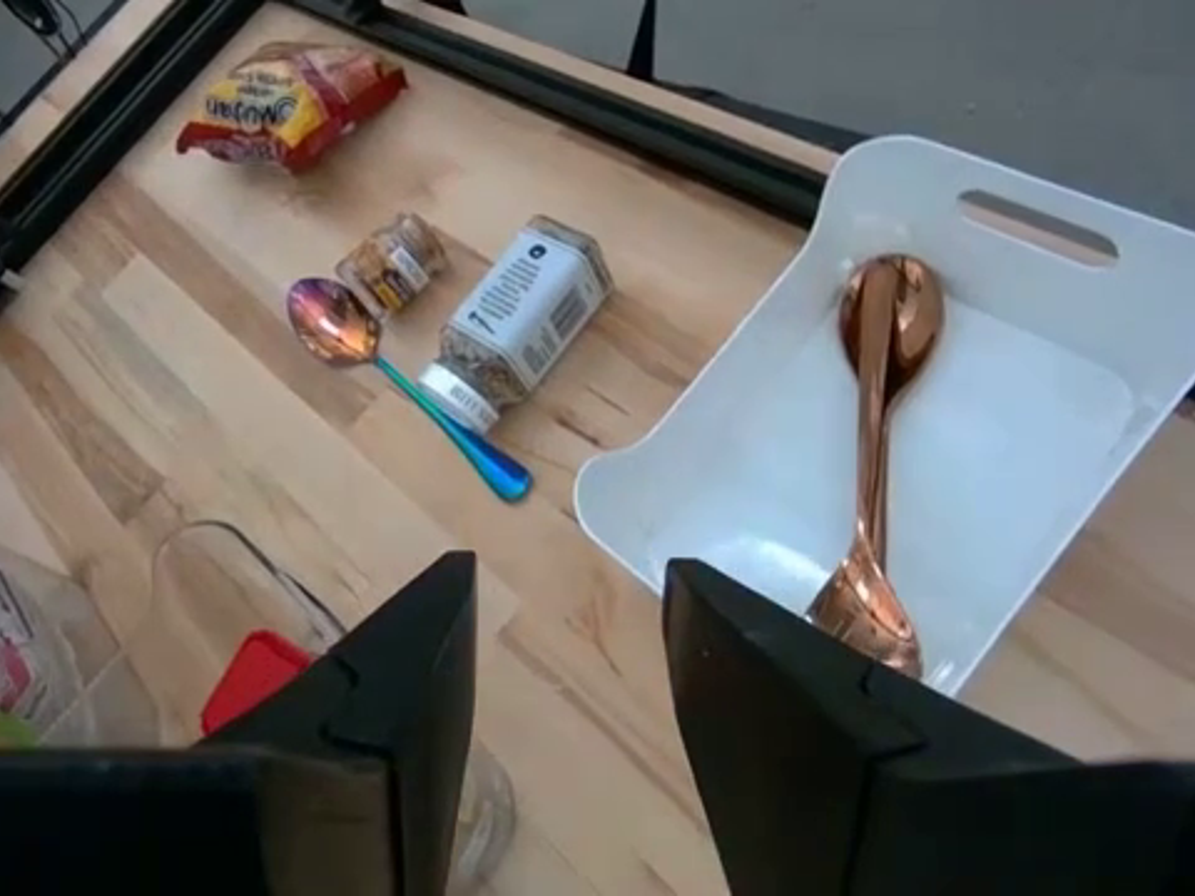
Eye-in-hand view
**Question:** To pick up the spice jar at (524, 304), how wide is it across, in cm?
**Answer:** 5.5cm

**Question:** the depth at the white tray at (1096, 426), in cm?
**Answer:** 31.2cm

**Question:** Which is at a greater distance from the camera, the teal-handled spoon at (489, 459) or the copper spoon at (875, 474)?
**Answer:** the teal-handled spoon

**Question:** Measure longest side of the spice jar at (524, 304). In cm, please.
**Answer:** 10.9cm

**Question:** Not the pixel distance, the real one: how far is the white tray at (1096, 426) from the spice jar at (524, 304), in cm?
**Answer:** 24.2cm

**Question:** How long would a straight line from the teal-handled spoon at (489, 459) to the copper spoon at (875, 474) be, in cm?
**Answer:** 17.8cm

